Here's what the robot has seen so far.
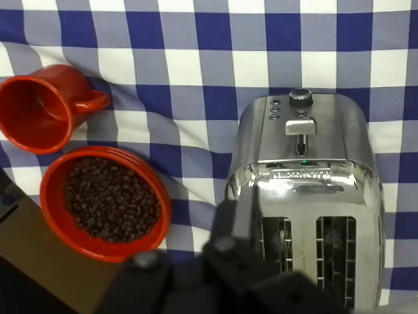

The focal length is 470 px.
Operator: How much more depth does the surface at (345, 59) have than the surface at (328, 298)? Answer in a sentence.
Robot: Along the viewing axis, the surface at (345, 59) lies beyond the surface at (328, 298) by 432 mm.
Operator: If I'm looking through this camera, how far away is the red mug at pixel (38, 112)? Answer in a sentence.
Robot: The depth at the red mug at pixel (38, 112) is 607 mm.
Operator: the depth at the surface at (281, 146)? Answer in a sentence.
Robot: Measured from the camera, the surface at (281, 146) is 434 mm away.
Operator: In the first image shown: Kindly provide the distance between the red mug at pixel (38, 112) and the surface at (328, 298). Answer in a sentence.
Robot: A string stretched from the red mug at pixel (38, 112) to the surface at (328, 298) would measure 570 mm.
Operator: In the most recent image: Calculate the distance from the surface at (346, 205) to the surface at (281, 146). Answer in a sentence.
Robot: The Euclidean distance from the surface at (346, 205) to the surface at (281, 146) measures 87 mm.
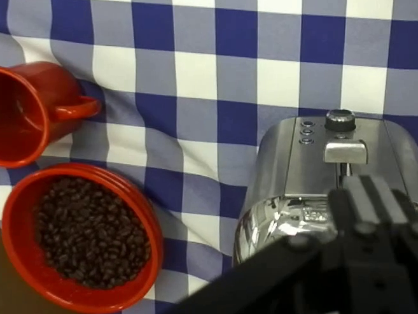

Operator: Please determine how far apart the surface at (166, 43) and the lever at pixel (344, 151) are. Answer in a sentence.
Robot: Taking depth into account, the surface at (166, 43) and the lever at pixel (344, 151) are 230 mm apart.
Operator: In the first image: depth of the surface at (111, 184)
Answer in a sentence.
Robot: The estimated depth of the surface at (111, 184) from the camera is 622 mm.
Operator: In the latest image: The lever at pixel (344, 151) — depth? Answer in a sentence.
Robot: Along the camera's viewing axis, the lever at pixel (344, 151) is 299 mm out.
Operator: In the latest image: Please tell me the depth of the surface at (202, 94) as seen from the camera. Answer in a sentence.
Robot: Relative to the camera, the surface at (202, 94) sits at a depth of 465 mm.
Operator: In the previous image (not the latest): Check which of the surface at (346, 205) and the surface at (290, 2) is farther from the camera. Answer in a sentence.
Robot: Of the two, the surface at (346, 205) and the surface at (290, 2), the farther is the surface at (290, 2).
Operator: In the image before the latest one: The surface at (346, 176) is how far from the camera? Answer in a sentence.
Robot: Measured from the camera, the surface at (346, 176) is 390 mm away.
